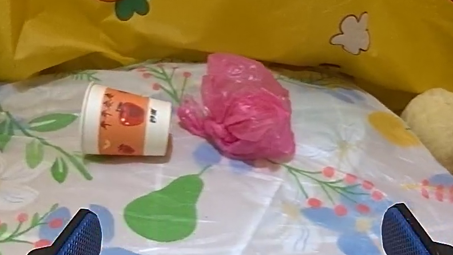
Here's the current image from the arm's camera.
Name the wider object in real life: the crumpled pink bag @ x=241, y=109 or the paper cup. The crumpled pink bag.
To get to the crumpled pink bag @ x=241, y=109, must the paper cup move right or left in the picture? Right.
